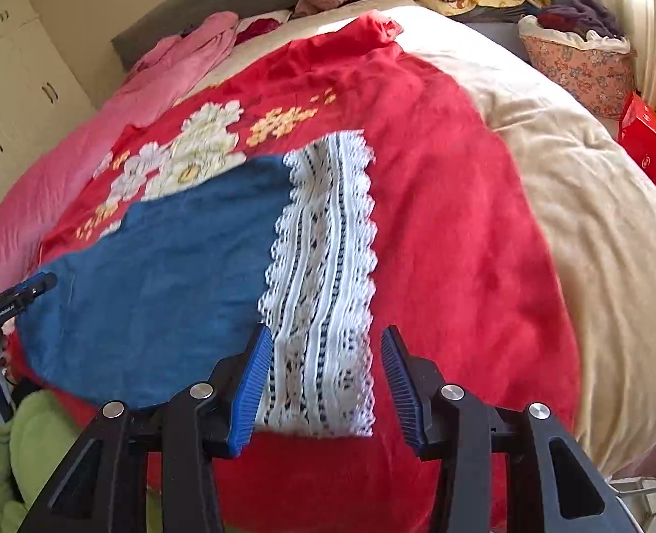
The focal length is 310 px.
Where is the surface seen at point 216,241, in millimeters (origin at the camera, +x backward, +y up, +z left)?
(-233, 20, 89)

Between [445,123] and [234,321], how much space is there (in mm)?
228

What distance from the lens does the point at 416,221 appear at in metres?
0.17

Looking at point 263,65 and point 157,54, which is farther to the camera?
point 157,54

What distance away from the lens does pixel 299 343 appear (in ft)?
0.48

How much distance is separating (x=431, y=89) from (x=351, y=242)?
202 millimetres

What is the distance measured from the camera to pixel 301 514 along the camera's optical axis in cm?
12.0

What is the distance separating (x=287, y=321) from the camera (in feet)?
0.53

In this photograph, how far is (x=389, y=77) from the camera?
11.35 inches

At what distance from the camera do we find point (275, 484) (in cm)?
13.1

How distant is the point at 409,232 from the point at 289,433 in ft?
0.41

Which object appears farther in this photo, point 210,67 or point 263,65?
point 210,67

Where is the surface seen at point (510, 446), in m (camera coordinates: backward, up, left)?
(-0.063, -0.051, -0.051)

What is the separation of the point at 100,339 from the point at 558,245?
0.38 m

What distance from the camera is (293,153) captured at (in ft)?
0.74

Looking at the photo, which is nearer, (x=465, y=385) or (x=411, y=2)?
(x=465, y=385)

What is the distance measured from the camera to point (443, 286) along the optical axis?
0.488ft

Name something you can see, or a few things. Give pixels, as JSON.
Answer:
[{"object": "cream blanket", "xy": [602, 239]}, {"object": "green fleece sleeve", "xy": [6, 467]}]
